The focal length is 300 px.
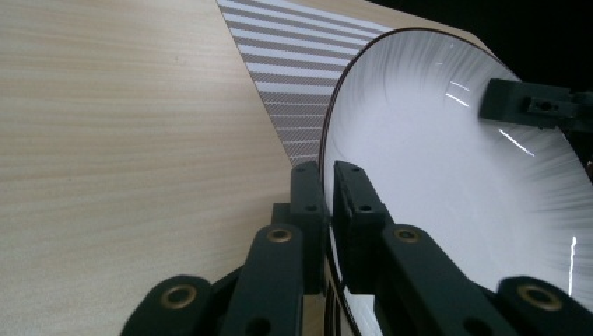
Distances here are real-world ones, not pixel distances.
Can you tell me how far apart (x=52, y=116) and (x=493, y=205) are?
25.1 centimetres

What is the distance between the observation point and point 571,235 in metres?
0.172

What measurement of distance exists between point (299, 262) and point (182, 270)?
0.100 meters

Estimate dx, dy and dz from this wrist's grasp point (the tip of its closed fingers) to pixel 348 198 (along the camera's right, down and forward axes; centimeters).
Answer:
(0.5, 0.1, -3.1)

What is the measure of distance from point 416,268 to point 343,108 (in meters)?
0.095

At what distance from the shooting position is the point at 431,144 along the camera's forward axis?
178mm

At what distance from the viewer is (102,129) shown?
0.538 ft

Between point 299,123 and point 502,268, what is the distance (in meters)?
0.161

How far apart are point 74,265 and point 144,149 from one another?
0.067 meters

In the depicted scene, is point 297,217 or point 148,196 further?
point 148,196

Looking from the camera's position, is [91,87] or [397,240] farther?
[91,87]

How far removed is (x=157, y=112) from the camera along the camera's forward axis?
18.6cm

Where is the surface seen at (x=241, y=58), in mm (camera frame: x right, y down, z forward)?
(-47, -92, 253)

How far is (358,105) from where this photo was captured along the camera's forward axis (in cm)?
15.5

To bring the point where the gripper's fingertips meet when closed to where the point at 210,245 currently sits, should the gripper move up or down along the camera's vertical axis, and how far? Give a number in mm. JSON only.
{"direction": "down", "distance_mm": 32}

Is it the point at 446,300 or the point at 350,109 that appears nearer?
the point at 446,300

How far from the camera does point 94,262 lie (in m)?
0.128

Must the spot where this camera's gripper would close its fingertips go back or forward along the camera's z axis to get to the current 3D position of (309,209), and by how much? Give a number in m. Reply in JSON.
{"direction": "back", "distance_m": 0.033}

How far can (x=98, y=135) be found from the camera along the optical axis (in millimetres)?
161

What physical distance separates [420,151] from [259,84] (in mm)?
135

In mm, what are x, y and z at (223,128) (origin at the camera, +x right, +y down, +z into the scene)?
(-49, -26, 201)

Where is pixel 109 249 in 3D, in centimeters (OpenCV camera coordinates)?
(-8.3, 3.6, 13.4)

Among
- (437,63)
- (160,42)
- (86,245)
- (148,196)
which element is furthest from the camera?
(160,42)

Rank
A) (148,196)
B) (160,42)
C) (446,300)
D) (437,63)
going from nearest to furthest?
(446,300) → (148,196) → (437,63) → (160,42)

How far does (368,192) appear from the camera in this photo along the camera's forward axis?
3.31 inches

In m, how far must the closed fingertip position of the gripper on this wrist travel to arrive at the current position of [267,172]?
0.088

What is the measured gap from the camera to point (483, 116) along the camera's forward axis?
186 millimetres
